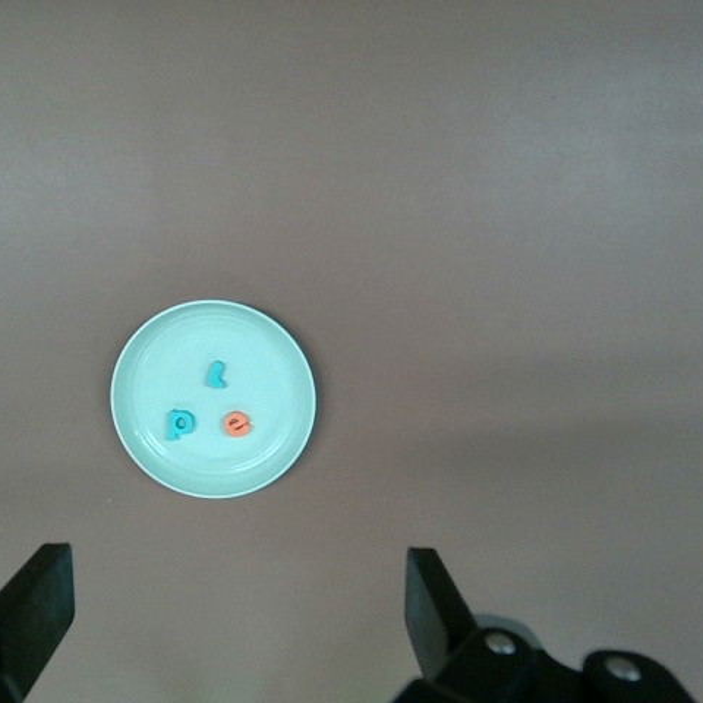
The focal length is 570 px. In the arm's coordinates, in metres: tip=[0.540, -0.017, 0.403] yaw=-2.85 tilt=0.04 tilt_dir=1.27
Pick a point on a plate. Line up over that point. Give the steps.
Plate: pixel (211, 394)
Spot straight below the gripper: (276, 353)
Offset right in the image ≈ -0.066 m
Offset up in the image ≈ -0.042 m
Image right, in the arm's axes = (cos(yaw), sin(yaw)) = (cos(-2.85), sin(-2.85)) = (-0.958, -0.287)
Image up, in the arm's axes = (-sin(yaw), cos(yaw)) = (0.287, -0.958)
Move = offset right × image right + offset up × image up = -0.066 × (-0.958, -0.287) + (-0.042) × (0.287, -0.958) = (0.051, 0.059) m
Target = tip + move = (0.540, -0.017) + (0.051, 0.059) = (0.591, 0.042) m
Length of the move = √(0.051² + 0.059²) = 0.078 m
Lined up before moving (within 0.02 m)? 0.078 ≥ 0.02, so no
